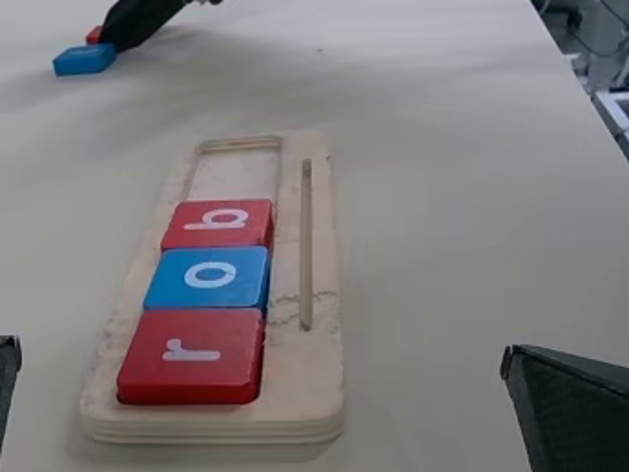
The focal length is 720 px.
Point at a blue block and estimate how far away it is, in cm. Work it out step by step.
Pixel: (208, 276)
Endpoints: (154, 277), (267, 277)
Size in the image = 267 − 154 = 113 px
Physical size ≈ 3.1 cm
Depth = focal length × physical size / size in the image = 720 × 3.1 / 113 = 19.8 cm
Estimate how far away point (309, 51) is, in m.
0.385
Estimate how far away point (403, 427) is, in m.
0.160
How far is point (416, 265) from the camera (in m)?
0.211
